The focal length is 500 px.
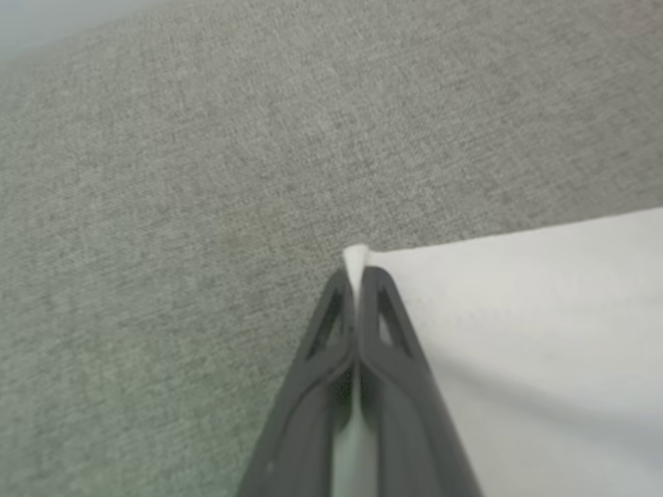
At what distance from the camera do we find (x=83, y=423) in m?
0.094

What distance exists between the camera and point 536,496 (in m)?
0.082

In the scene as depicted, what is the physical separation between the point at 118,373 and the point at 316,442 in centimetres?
4.9

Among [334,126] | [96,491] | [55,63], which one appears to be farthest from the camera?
[55,63]

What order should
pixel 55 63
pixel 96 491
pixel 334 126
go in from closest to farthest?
pixel 96 491 → pixel 334 126 → pixel 55 63

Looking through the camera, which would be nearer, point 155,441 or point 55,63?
point 155,441

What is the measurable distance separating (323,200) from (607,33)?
8.1 centimetres

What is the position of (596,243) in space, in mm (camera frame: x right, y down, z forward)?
(53, -1, 95)

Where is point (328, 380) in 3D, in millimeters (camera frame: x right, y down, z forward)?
(0, 21, 78)

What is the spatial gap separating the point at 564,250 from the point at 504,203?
15 mm

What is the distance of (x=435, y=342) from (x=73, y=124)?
0.108 metres

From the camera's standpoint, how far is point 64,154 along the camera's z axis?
12.6 cm

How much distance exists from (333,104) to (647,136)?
70 millimetres

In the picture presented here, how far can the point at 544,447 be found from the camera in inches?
3.34

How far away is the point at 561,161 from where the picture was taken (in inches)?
4.02

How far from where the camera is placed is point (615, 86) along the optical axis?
109mm

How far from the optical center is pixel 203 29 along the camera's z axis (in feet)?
0.465

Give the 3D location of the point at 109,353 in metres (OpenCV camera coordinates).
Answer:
(-0.044, 0.021, 0.099)

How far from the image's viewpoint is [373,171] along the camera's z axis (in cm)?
10.8

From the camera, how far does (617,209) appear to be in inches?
3.79

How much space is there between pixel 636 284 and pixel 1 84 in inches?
6.81

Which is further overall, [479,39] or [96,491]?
[479,39]
